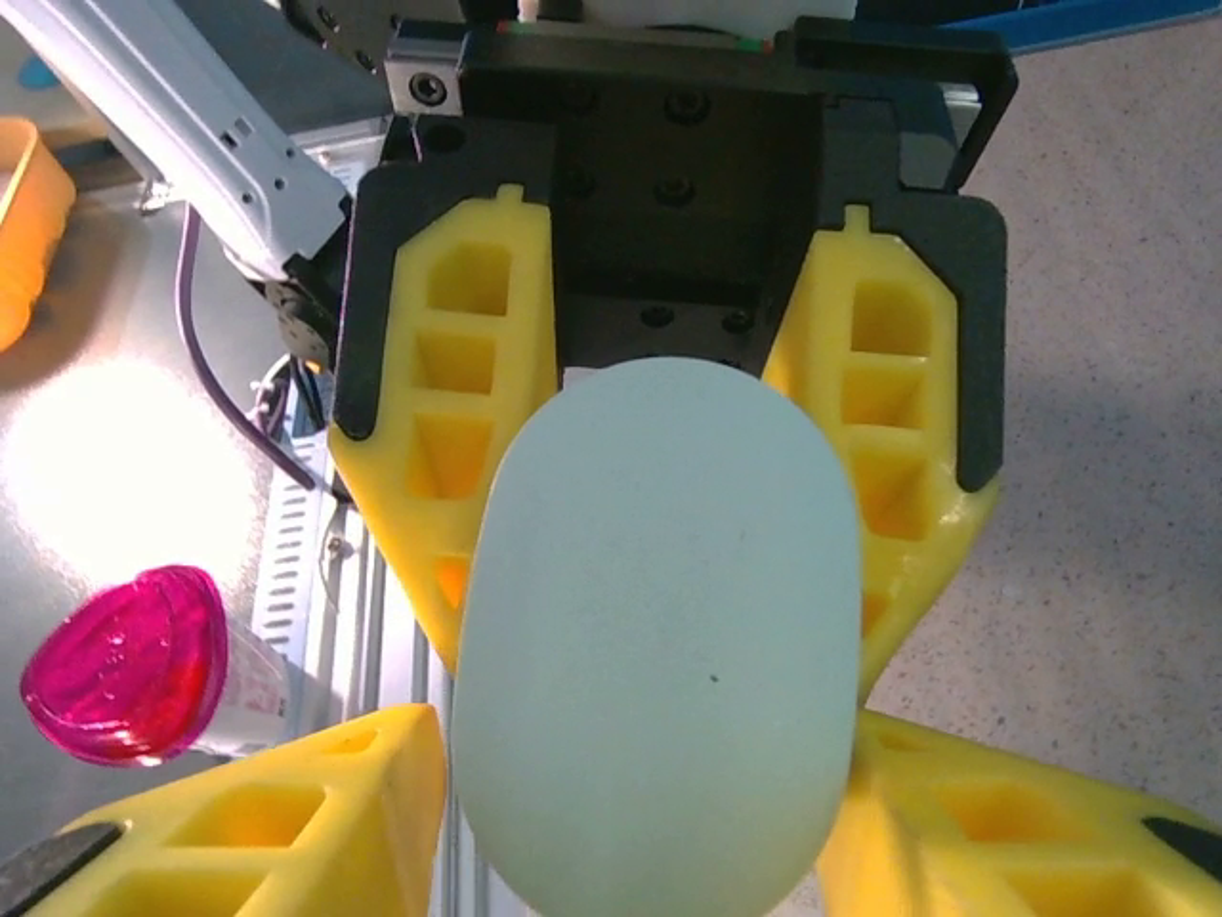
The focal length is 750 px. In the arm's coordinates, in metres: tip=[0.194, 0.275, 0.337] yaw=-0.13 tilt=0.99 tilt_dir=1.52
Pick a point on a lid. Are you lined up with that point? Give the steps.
Lid: pixel (121, 686)
Going straight down, the gripper lands at: (624, 744)
Gap right in the picture ≈ -0.271 m
Gap up in the picture ≈ 0.070 m
Picture right, in the arm's axes = (cos(yaw), sin(yaw)) = (cos(-0.13), sin(-0.13)) = (0.992, -0.130)
Picture up, in the arm's axes = (-sin(yaw), cos(yaw)) = (0.130, 0.992)
Move = gap right × picture right + gap up × picture up = -0.271 × (0.992, -0.130) + 0.070 × (0.130, 0.992) = (-0.260, 0.105) m
Goal = tip + move = (0.194, 0.275) + (-0.260, 0.105) = (-0.066, 0.380) m
Distance to move = √((-0.260)² + 0.105²) = 0.280 m
Lined up (within 0.02 m)? 0.280 ≥ 0.02, so no
